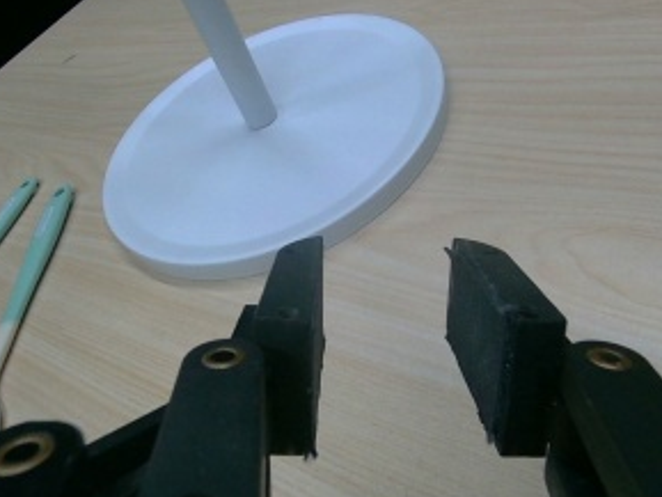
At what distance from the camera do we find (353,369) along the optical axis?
18.7cm

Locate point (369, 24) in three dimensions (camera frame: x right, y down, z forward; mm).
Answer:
(25, -142, 313)

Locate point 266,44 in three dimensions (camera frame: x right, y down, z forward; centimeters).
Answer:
(-4.4, -14.1, 34.4)

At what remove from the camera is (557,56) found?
0.840 ft

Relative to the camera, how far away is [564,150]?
216 mm

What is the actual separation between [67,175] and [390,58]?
23.3cm

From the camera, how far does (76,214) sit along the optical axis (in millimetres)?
314

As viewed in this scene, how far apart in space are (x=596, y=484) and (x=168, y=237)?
0.225m

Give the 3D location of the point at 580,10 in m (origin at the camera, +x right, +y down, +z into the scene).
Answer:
(0.140, -0.133, 0.272)

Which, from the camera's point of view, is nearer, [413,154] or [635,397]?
[635,397]

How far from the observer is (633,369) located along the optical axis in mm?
67

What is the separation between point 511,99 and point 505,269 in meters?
0.188

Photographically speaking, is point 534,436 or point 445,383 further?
point 445,383

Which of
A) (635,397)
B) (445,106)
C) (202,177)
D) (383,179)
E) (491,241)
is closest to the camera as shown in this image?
(635,397)

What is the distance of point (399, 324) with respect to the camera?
192 millimetres

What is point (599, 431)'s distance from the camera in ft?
0.190

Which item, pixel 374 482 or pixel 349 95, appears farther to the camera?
pixel 349 95

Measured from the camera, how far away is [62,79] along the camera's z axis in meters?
0.458

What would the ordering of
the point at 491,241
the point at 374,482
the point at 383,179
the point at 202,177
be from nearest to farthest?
1. the point at 374,482
2. the point at 491,241
3. the point at 383,179
4. the point at 202,177

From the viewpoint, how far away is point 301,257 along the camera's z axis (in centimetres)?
10.0

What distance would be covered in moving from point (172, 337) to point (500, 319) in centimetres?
18.2

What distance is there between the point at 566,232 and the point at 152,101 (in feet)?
0.921

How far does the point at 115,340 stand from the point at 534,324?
0.214 metres
